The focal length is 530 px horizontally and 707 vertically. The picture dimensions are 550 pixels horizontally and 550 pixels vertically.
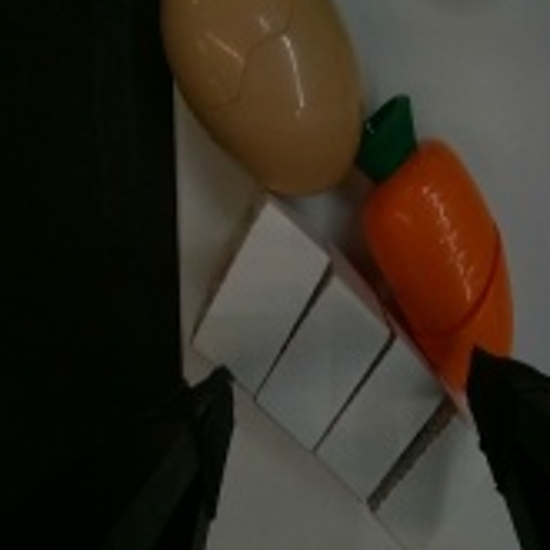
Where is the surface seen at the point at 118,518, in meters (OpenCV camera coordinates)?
(-0.024, 0.028, 0.081)

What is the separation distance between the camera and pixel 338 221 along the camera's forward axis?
0.170 m

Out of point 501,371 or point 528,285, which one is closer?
point 501,371

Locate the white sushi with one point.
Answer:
[318,365]

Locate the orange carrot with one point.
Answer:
[435,248]

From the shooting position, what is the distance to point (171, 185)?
0.165m

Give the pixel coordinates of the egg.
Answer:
(261, 48)

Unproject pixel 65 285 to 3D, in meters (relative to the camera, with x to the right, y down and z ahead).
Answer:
(-0.064, 0.003, 0.167)

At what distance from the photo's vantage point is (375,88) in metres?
0.163

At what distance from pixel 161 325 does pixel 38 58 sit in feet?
0.219

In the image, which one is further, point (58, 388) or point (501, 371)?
point (58, 388)

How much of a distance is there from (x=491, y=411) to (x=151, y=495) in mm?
83

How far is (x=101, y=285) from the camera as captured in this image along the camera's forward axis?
168mm

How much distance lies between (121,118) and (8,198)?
38mm

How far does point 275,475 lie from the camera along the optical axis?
0.182 metres

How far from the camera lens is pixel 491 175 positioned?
170 mm

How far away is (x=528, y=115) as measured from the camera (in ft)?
0.549

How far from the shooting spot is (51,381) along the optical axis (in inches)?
6.75

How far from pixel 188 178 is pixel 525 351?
0.126m
